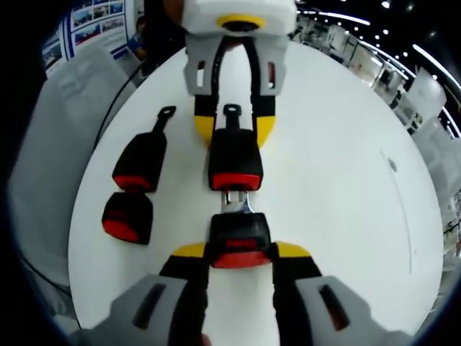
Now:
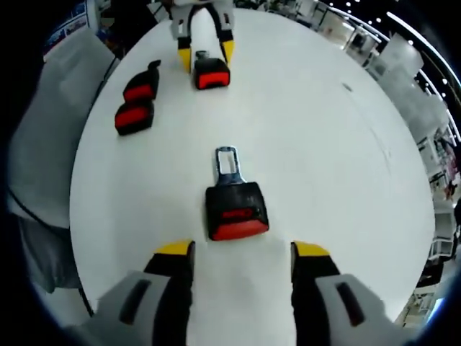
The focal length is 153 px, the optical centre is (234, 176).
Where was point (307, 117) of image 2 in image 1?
[347, 238]
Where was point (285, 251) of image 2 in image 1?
out of view
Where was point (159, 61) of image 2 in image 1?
[173, 109]
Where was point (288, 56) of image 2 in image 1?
[336, 118]
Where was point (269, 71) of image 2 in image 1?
[316, 150]
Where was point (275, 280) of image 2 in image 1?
out of view
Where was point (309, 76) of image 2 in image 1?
[358, 154]
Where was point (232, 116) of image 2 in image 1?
hidden
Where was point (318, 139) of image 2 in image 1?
[349, 270]
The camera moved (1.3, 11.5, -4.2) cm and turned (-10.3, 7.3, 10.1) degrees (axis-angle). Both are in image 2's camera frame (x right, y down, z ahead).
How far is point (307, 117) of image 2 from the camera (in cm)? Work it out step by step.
Match in image 1: (347, 238)
Lens distortion: too large to triangulate
Estimated depth: about 20.3 cm
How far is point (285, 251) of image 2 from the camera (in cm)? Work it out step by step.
Match in image 1: out of view, so can't triangulate
Estimated depth: about 13.4 cm
